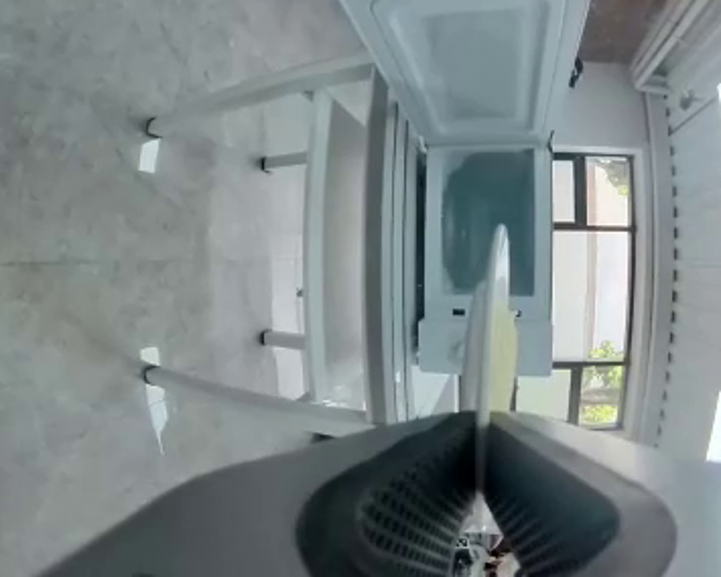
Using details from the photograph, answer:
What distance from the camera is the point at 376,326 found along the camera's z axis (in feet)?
1.56

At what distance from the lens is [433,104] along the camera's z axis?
38.0 cm

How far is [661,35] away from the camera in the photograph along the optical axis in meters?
1.26

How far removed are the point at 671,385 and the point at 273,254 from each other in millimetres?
3652

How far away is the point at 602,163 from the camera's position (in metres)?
2.41

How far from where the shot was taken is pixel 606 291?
8.301ft

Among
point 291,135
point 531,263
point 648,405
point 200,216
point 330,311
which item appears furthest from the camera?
point 648,405

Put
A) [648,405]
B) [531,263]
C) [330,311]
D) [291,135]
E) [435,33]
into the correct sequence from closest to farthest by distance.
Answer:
[435,33] < [531,263] < [330,311] < [291,135] < [648,405]

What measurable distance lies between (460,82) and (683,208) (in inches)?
125.63

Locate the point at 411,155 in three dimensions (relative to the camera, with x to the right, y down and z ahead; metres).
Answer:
(0.077, -0.229, 0.498)

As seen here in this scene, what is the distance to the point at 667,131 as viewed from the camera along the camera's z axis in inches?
71.64

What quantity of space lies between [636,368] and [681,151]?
2.38 metres

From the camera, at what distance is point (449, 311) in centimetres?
50.4

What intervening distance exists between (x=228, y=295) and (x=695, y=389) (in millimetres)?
3463

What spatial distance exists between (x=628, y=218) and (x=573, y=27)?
11.244 feet

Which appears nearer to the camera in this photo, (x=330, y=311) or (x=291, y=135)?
(x=330, y=311)

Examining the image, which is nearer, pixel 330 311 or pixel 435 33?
pixel 435 33

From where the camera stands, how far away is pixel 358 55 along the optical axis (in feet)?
1.57

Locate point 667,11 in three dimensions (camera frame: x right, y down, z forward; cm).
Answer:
(230.5, -240.7, 107.1)

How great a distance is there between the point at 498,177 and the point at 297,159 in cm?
88.5

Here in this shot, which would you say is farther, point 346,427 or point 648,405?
point 648,405

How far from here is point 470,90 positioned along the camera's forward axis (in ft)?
1.09

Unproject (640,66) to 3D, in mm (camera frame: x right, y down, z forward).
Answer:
(2607, -2310, 1720)
